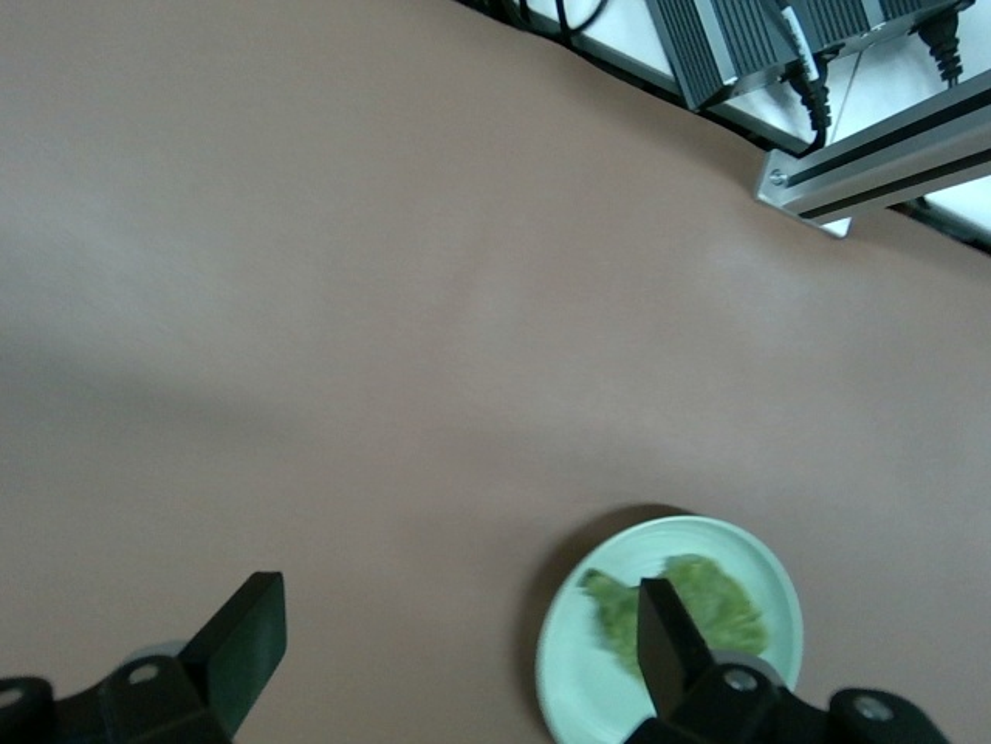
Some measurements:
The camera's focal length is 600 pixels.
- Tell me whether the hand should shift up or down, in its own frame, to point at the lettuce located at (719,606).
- Down
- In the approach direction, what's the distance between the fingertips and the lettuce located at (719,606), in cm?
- About 26.6cm
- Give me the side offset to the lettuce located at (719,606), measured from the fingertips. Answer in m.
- 0.171m to the right
